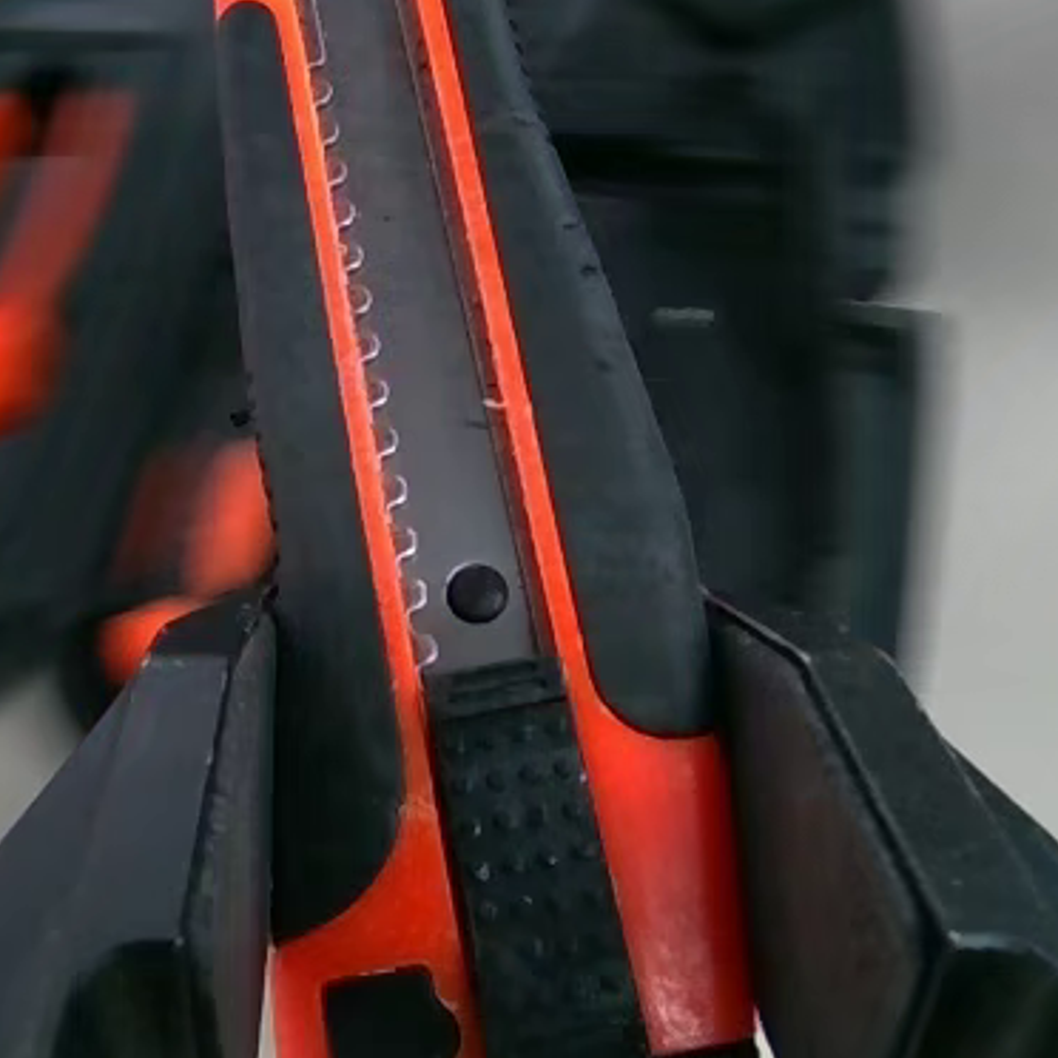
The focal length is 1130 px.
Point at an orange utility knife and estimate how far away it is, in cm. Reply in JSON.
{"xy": [513, 976], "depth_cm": 7.9}
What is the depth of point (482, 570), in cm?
9.2
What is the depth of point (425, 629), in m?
0.09
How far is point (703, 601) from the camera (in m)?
0.09
